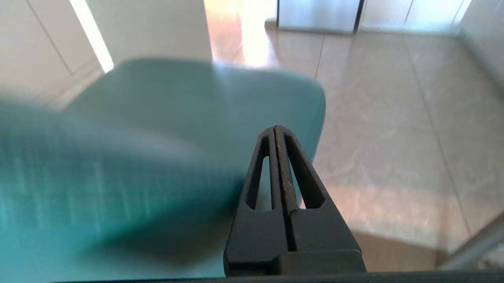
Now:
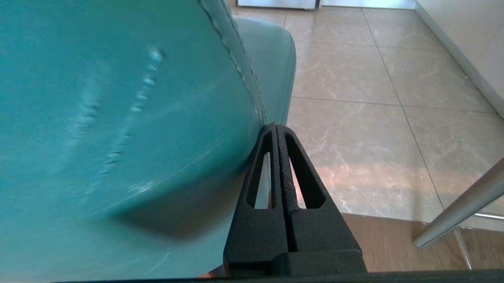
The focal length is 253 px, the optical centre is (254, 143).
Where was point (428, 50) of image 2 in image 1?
[470, 78]
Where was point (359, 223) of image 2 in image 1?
[380, 243]
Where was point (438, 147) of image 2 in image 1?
[472, 177]
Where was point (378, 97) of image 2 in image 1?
[411, 122]
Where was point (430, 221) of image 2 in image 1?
[456, 250]
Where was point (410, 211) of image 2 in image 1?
[435, 238]
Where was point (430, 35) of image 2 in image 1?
[473, 62]
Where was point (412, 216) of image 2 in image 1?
[437, 242]
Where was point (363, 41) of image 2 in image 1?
[400, 66]
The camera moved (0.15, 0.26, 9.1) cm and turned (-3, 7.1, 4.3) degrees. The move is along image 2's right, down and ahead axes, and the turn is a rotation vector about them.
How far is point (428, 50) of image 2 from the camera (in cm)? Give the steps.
Same point in image 1: (470, 78)
Lens distortion: small
Without the rotation = (470, 78) rotated by (3, -7.1, -4.3) degrees = (418, 56)
Parallax in x = 418 − 428 = -10 px
Pixels from centre = 418 − 254 = 164 px
Depth = (focal length × move right − pixels from centre × move ahead) / parallax = (253 × 0.15 − 164 × 9.1) / (-10) = (37.95 − 1492.4) / (-10) = -1454.45 / (-10) = 145.4 cm
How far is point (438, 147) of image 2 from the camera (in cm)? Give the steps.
Same point in image 1: (472, 177)
Lens distortion: small
Without the rotation = (472, 177) rotated by (3, -7.1, -4.3) degrees = (423, 147)
Parallax in x = 423 − 438 = -15 px
Pixels from centre = 423 − 254 = 169 px
Depth = (focal length × move right − pixels from centre × move ahead) / parallax = (253 × 0.15 − 169 × 9.1) / (-15) = (37.95 − 1537.9) / (-15) = -1499.95 / (-15) = 100.0 cm
